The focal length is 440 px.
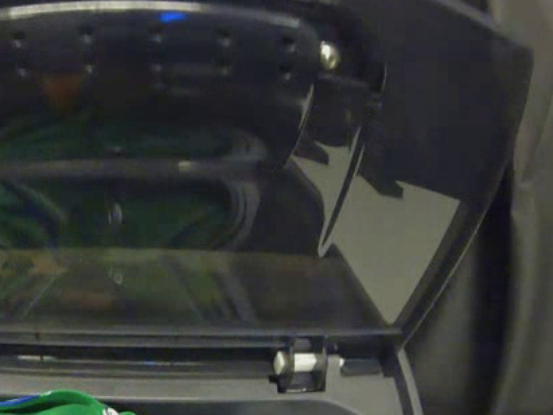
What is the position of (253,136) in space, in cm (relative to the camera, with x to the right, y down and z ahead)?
(-0.7, -2.9, 16.2)

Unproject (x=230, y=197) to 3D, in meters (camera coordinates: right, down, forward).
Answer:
(-0.018, -0.004, 0.175)

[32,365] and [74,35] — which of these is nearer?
[74,35]

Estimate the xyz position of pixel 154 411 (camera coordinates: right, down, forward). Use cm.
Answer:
(-5.8, 12.2, 20.1)

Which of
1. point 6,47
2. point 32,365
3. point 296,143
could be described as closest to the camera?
point 6,47

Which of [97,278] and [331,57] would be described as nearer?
[331,57]

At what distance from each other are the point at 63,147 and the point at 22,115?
21 millimetres

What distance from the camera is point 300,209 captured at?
18.7 cm

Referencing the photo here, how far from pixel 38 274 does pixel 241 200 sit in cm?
9.8

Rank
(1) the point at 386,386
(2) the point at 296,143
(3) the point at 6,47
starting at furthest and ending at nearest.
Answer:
(1) the point at 386,386
(2) the point at 296,143
(3) the point at 6,47

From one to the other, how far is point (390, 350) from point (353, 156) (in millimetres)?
138

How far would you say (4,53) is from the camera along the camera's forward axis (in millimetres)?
117

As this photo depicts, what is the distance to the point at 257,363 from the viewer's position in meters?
0.227

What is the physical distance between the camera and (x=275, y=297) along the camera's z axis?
0.692ft

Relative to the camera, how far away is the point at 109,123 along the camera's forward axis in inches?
5.66

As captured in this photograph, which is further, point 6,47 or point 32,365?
point 32,365

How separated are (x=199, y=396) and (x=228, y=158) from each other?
0.450 feet

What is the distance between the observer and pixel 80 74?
5.14 inches

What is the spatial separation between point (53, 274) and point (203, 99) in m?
0.110

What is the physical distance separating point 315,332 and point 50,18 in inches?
7.95

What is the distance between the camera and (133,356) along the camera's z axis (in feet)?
0.688

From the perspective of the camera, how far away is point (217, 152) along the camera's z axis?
0.535 feet

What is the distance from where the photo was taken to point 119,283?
0.610 feet
